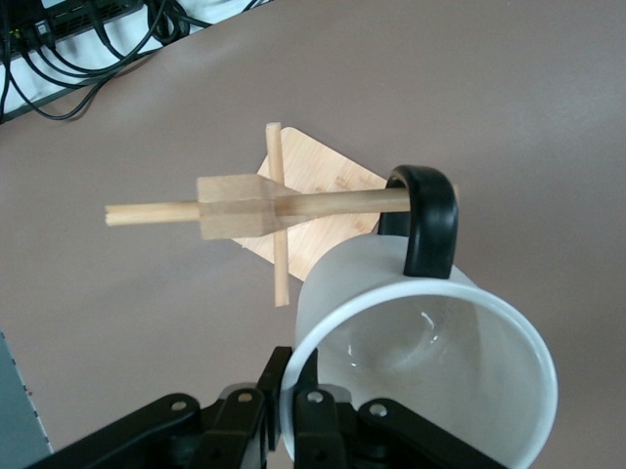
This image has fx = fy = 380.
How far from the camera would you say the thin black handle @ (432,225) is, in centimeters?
12.3cm or so.
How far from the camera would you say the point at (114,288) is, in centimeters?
51.1cm or so.
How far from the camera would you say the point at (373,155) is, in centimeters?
47.8cm or so.
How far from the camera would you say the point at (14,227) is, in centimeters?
51.7cm or so.
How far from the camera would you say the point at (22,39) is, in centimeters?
48.2cm or so.
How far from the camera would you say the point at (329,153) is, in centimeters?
47.2cm or so.
